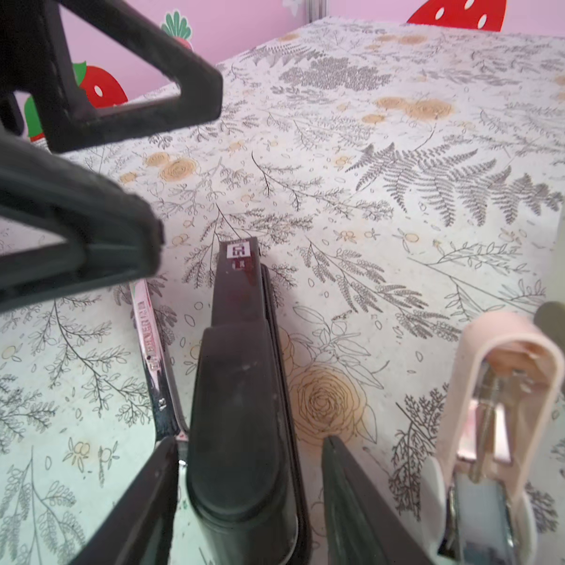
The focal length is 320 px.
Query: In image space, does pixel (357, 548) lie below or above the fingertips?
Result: below
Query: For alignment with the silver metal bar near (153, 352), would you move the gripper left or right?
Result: left
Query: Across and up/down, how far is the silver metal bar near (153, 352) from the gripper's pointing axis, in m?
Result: 0.054 meters left; 0.034 meters down
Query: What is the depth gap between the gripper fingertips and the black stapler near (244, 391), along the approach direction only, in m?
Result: 0.009 meters
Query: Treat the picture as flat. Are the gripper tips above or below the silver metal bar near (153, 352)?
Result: below
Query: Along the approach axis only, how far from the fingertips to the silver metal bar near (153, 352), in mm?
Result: 85 millimeters
